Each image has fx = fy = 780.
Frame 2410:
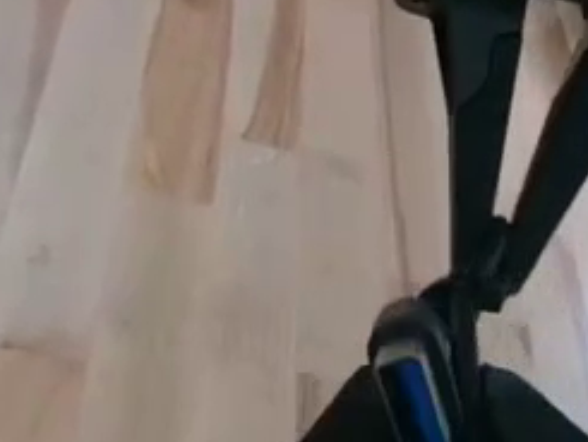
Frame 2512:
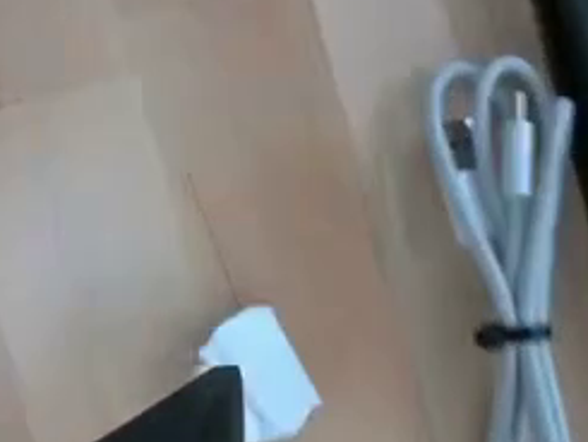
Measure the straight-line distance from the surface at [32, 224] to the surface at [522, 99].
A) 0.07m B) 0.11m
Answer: B
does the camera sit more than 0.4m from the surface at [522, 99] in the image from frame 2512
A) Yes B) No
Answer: B
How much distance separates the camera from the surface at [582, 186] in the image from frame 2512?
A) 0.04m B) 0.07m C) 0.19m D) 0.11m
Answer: C
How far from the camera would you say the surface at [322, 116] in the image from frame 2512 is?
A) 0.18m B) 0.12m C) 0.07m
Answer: A
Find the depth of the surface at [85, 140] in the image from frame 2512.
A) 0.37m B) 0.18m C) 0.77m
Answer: B
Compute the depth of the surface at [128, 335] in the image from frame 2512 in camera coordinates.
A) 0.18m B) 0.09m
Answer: A
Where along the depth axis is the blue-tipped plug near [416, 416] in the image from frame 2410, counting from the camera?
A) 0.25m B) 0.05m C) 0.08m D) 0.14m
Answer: C
